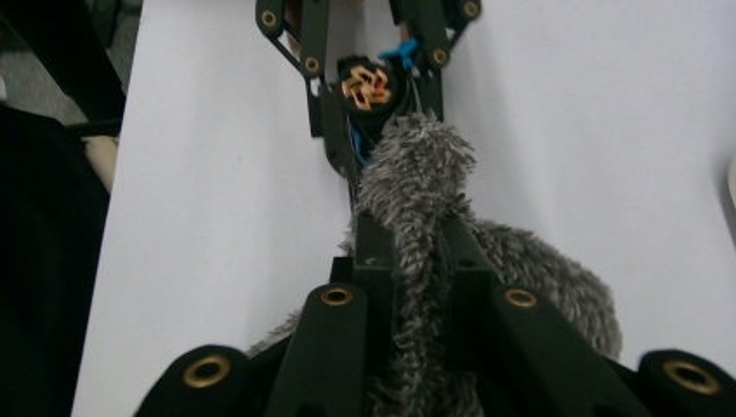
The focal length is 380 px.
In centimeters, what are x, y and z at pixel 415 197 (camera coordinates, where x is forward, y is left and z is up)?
(9.4, -1.2, 0.3)

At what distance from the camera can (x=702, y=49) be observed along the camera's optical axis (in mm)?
240

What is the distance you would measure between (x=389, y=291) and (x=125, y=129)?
0.670 ft

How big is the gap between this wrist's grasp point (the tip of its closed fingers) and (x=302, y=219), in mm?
91

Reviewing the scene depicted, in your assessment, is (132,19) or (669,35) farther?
(132,19)

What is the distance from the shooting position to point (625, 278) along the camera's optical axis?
185 mm

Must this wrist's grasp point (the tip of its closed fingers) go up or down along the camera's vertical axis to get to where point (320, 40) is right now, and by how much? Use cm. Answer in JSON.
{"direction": "up", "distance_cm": 7.2}

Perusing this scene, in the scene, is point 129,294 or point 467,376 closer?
point 467,376

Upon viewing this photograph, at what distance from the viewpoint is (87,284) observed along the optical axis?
0.256 meters

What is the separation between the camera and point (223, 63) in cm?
23.0

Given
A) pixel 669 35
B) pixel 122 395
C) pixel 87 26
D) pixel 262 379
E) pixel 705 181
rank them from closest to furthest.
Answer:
1. pixel 262 379
2. pixel 122 395
3. pixel 705 181
4. pixel 669 35
5. pixel 87 26

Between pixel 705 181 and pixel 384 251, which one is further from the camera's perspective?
pixel 705 181

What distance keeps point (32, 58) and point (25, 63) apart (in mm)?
23

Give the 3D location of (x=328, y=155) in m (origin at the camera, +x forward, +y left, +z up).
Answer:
(0.160, 0.016, 0.022)

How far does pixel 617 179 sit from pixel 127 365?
261 mm

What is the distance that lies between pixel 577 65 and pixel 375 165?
195 mm

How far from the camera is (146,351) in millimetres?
169

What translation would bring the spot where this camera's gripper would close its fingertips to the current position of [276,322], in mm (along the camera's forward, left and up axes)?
(62, 51, -46)

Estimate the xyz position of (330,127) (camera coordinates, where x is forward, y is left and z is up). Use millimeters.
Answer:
(156, 15, 33)

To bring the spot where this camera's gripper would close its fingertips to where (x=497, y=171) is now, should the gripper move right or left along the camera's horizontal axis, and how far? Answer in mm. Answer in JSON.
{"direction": "right", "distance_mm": 62}

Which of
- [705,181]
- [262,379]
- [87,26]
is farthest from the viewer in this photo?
[87,26]

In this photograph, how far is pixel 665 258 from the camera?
0.619 feet

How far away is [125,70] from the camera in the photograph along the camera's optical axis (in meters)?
1.071

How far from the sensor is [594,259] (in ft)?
0.616

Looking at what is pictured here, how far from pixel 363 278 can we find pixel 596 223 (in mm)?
169

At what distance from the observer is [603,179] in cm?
20.4

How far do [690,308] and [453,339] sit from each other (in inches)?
6.76
